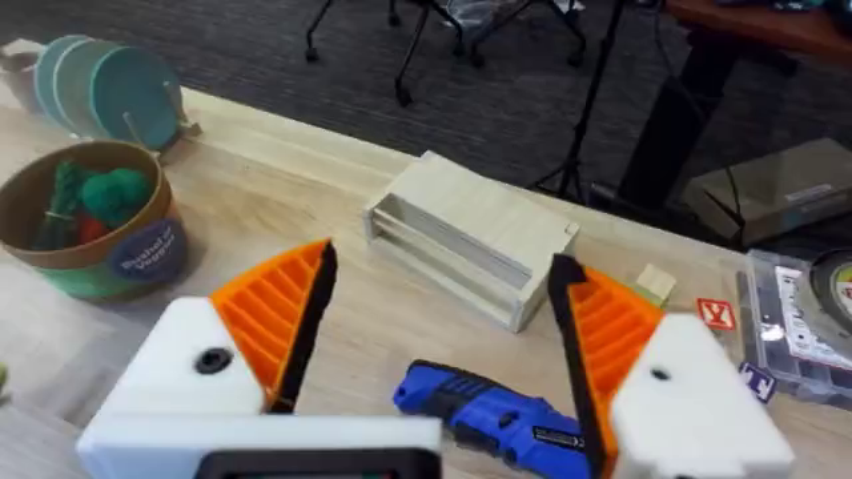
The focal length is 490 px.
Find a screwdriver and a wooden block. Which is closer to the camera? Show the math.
Screwdriver: at (493, 409), depth: about 36.9 cm
Wooden block: at (465, 240), depth: about 46.6 cm
Comparison: 36.9 < 46.6
Closer: screwdriver
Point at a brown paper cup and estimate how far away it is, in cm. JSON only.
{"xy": [92, 228], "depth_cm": 45.4}
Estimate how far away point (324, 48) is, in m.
2.416
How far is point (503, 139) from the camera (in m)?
1.997
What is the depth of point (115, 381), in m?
0.419
